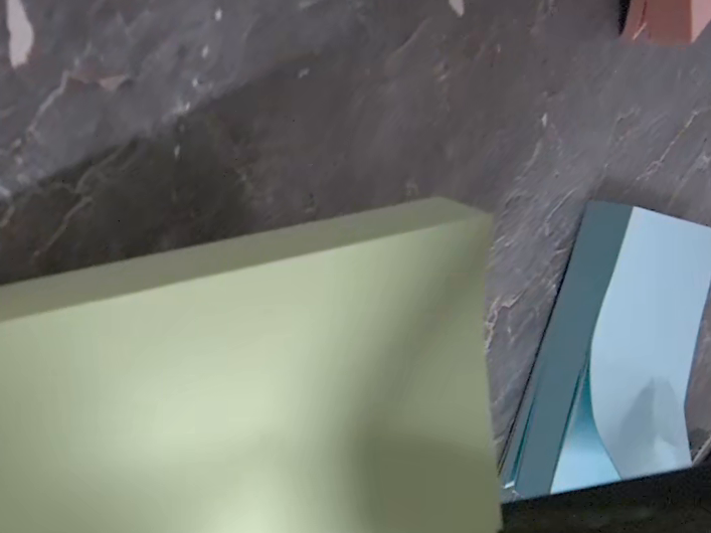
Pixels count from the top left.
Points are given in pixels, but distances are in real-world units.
As the crow flies, the point at (x=665, y=292) to the point at (x=394, y=49) is 5.4in.
Taking depth into account, the point at (x=566, y=299) and the point at (x=503, y=213) are 1.8in apart.
The point at (x=547, y=240) lies at roughly 7.5in from the camera.
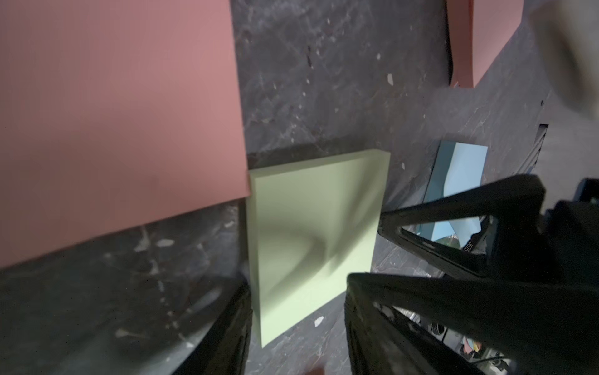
As the crow flies, the point at (x=284, y=308) to the point at (x=140, y=252) is 2.4in.
Taking depth into account, the point at (x=254, y=356) and the point at (x=246, y=239) are 2.7in apart.
The point at (x=284, y=308) lies at roughly 3.7in from the camera.
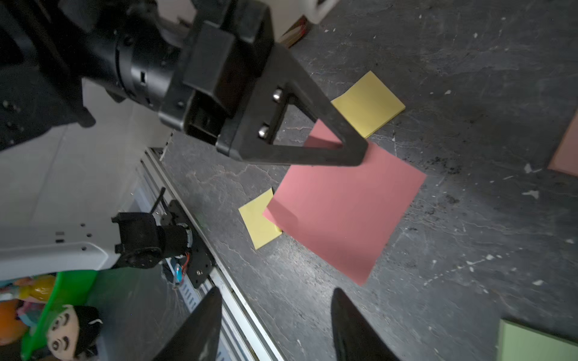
As the crow flies, the point at (x=109, y=74) to the point at (x=403, y=235) is 12.6in.
Taking depth into account, the point at (x=126, y=84) and the point at (x=306, y=171) are 4.8in apart.
The point at (x=109, y=74) lies at roughly 4.9in from the camera.
